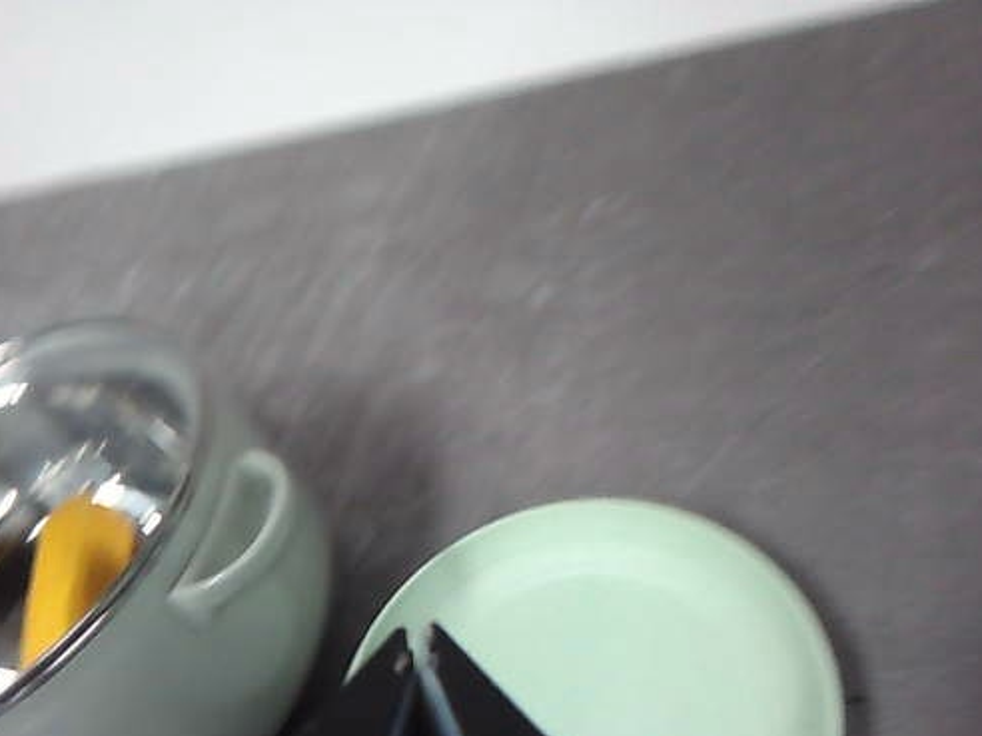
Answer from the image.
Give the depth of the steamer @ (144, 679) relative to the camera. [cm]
The steamer @ (144, 679) sits about 34.2 cm away.
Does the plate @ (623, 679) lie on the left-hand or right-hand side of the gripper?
Right for the plate @ (623, 679).
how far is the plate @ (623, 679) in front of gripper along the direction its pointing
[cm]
20.6 cm from the fingertips.
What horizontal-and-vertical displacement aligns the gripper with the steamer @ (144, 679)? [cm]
I'd say 10.4 cm to the left and 12.3 cm down.
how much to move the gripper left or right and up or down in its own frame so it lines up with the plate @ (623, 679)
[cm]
To center the plate @ (623, 679) on the tool axis, the gripper moves 8.6 cm to the right and 14.4 cm down.
